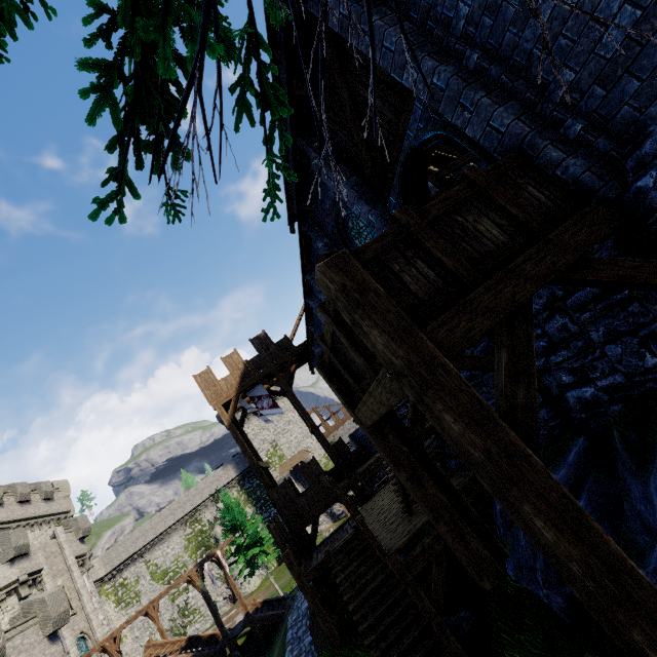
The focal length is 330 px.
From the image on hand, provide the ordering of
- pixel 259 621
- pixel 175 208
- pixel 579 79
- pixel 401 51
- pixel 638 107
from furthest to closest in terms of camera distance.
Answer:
pixel 259 621 → pixel 401 51 → pixel 579 79 → pixel 638 107 → pixel 175 208

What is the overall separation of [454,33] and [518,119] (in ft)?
4.85

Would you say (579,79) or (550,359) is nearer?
(579,79)

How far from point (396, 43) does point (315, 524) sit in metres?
18.8

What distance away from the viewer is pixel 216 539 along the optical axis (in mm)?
47594

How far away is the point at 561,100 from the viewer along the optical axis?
3586 millimetres

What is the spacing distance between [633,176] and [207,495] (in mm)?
57621

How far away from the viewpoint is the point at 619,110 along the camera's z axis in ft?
10.6

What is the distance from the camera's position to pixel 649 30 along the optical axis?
9.23 ft

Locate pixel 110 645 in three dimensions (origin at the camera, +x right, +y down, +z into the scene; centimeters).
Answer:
(-1436, 2085, 2162)

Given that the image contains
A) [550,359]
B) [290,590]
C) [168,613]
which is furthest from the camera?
[168,613]

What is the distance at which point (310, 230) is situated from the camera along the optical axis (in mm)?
10484

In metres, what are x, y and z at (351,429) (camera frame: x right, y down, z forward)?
(3.70, 16.21, 52.66)

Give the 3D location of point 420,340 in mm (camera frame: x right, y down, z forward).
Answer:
(751, 96, 2684)

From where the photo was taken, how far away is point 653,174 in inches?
117

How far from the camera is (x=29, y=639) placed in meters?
16.4

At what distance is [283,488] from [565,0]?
19109 millimetres

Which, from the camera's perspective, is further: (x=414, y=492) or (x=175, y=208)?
(x=414, y=492)

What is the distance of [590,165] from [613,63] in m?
0.87

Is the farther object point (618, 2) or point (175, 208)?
point (618, 2)

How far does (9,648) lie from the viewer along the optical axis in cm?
1538

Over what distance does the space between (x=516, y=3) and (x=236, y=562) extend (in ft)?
127

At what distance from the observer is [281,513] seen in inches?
671
